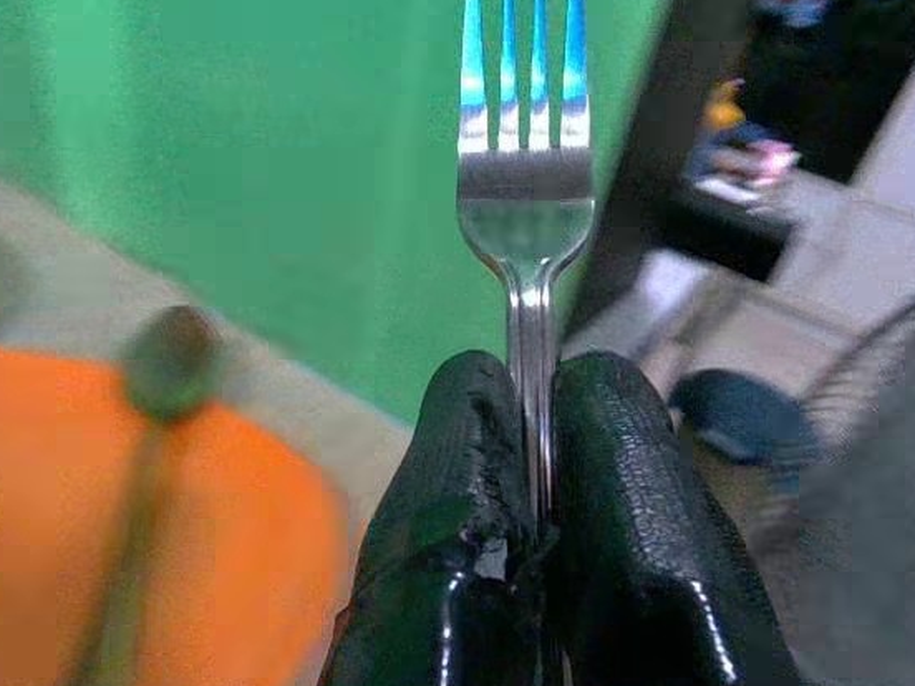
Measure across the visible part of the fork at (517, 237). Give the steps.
Real size ~ 2.1 cm
Edges: (464, 237), (587, 237)
Size in the image = 587 - 464 = 123 px
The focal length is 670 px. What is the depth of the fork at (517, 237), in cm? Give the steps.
Distance from the camera = focal length * real size / size in the image = 670 * 2.1 / 123 = 11.4 cm
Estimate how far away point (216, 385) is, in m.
0.329
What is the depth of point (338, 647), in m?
0.060
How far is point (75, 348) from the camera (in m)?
0.343
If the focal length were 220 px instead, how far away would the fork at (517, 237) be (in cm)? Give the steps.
Distance from the camera = focal length * real size / size in the image = 220 * 2.1 / 123 = 3.8 cm
